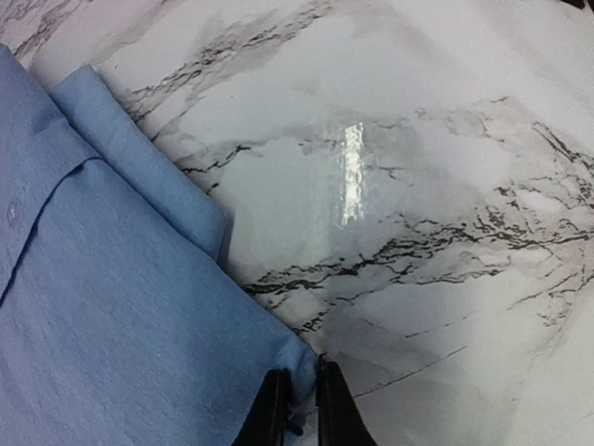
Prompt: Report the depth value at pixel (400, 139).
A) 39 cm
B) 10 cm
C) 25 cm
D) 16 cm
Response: B

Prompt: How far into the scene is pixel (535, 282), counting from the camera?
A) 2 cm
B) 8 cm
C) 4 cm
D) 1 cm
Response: B

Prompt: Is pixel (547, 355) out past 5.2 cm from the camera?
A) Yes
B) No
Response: A

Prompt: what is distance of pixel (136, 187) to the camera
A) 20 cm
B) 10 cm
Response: B

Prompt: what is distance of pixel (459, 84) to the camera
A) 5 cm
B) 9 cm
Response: B

